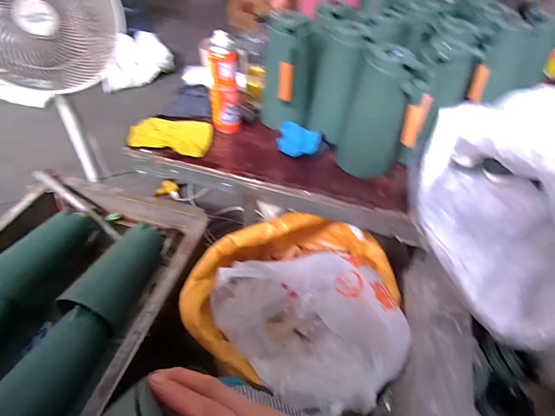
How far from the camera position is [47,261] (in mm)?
820

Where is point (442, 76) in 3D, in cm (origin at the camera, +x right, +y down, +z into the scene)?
(32.4, -25.9, 65.9)

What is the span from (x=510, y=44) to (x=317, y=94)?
44.6 cm

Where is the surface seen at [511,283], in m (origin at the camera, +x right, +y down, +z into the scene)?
(0.444, 0.144, 0.634)

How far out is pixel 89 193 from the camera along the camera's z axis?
0.970 m

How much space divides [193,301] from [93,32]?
0.712 metres

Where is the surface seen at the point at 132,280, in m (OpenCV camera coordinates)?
(-0.334, 0.166, 0.781)

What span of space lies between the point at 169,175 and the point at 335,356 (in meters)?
0.542

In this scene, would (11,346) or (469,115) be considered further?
(11,346)

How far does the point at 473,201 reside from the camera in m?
0.696

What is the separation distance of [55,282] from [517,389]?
118.0 centimetres

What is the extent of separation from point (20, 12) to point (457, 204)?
1016 millimetres

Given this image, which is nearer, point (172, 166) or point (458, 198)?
point (458, 198)

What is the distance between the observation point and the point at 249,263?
0.737 m

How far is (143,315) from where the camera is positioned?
2.239 feet

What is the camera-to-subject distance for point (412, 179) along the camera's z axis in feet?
2.275

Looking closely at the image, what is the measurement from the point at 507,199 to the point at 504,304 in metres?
0.237

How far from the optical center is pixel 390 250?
3.993 ft

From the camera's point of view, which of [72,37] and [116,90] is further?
[116,90]

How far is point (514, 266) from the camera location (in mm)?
637

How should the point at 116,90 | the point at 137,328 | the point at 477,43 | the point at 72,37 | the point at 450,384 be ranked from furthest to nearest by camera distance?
the point at 116,90 → the point at 72,37 → the point at 477,43 → the point at 137,328 → the point at 450,384

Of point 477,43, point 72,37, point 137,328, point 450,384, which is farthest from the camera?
point 72,37

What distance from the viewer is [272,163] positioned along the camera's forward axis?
2.600 feet
